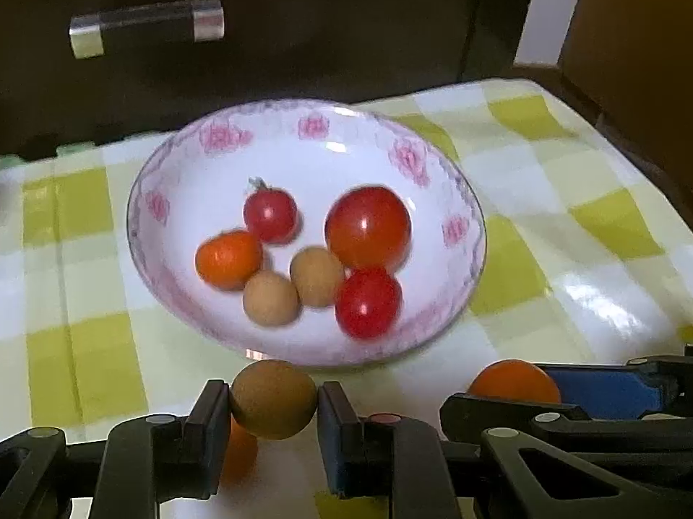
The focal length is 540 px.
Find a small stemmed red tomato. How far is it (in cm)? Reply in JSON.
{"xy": [270, 211], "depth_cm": 28.0}
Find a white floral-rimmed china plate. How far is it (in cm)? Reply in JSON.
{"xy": [310, 149], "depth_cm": 33.2}
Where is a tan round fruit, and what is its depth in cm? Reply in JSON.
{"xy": [274, 396], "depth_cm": 14.9}
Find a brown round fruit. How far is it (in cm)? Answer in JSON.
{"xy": [270, 295], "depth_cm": 24.3}
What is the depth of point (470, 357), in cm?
25.9
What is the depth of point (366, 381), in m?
0.250
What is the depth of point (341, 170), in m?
0.327
